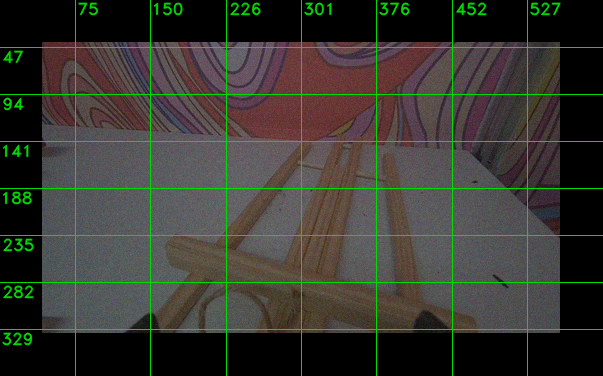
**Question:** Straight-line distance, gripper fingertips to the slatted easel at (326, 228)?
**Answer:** 19.0cm

